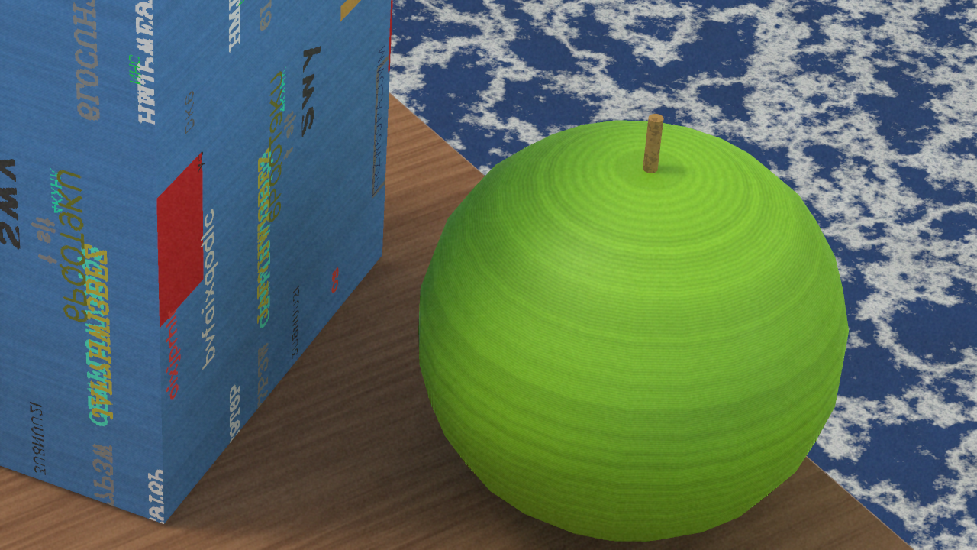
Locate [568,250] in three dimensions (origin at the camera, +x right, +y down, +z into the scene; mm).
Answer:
(13, -4, 432)

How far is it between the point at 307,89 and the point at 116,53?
64 mm

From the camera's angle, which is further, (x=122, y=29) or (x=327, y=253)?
(x=327, y=253)

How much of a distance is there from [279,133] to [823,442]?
1.452 metres

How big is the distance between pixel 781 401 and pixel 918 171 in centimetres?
175.0

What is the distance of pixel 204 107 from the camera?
0.430 m

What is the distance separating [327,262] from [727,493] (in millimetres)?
101

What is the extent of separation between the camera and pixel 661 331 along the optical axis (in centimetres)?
42.7

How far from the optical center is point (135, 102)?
1.359ft

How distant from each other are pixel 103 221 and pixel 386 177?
130 mm

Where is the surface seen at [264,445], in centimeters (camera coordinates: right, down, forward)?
(-4.1, 3.1, 48.6)

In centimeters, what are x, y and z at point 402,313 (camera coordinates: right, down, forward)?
(-1.7, 0.8, 51.9)

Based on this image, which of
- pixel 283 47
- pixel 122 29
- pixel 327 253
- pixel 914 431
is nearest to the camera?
pixel 122 29

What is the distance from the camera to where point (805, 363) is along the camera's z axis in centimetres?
43.9

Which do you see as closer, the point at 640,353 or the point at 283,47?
the point at 640,353

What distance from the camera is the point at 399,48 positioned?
2259 millimetres

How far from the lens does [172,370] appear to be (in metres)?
0.450

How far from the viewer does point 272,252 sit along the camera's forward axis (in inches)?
18.77

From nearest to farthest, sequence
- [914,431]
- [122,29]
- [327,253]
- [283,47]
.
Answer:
[122,29] → [283,47] → [327,253] → [914,431]

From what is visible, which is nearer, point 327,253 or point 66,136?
point 66,136

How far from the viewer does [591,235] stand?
432 mm

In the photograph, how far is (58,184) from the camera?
1.414 ft

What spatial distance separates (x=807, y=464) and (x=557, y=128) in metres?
1.694
